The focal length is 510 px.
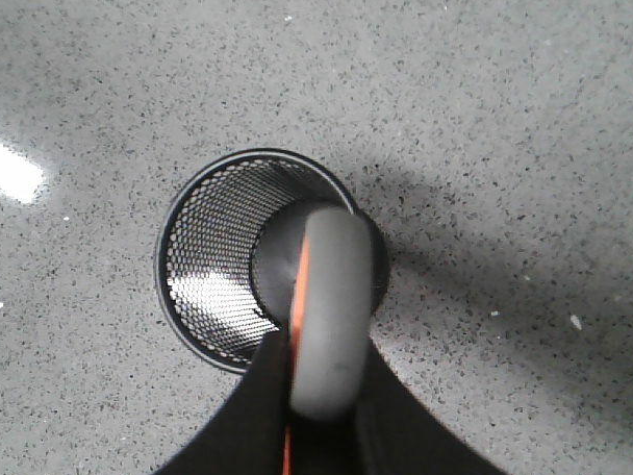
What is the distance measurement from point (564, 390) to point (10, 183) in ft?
1.19

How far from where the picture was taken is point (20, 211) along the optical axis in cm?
34.6

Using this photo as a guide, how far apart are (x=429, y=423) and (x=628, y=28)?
10.81 inches

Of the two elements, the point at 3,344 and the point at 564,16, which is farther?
the point at 3,344

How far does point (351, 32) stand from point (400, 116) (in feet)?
0.20

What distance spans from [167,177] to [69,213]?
0.239 feet

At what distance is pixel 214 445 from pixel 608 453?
0.24m

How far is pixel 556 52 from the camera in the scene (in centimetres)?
27.3

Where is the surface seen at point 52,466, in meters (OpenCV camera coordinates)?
(-0.163, 0.141, 0.320)

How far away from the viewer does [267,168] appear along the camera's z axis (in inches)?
8.55

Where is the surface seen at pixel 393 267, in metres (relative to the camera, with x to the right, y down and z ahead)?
(0.042, 0.016, 0.281)

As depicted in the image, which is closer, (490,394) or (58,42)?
(490,394)

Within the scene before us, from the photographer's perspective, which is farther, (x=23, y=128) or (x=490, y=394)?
(x=23, y=128)

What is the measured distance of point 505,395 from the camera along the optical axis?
0.857ft

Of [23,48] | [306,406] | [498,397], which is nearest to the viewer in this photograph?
[306,406]

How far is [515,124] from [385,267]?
0.338 ft

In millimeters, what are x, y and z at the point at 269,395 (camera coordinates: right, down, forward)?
(-8, 26, 85)

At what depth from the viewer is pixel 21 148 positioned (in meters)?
0.35

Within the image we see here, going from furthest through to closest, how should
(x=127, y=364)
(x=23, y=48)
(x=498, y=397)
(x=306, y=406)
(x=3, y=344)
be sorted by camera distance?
1. (x=23, y=48)
2. (x=3, y=344)
3. (x=127, y=364)
4. (x=498, y=397)
5. (x=306, y=406)

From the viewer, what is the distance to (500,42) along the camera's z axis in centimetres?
28.0

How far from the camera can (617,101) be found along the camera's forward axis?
263 millimetres

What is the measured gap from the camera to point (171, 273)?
0.21m

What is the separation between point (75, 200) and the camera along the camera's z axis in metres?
0.34
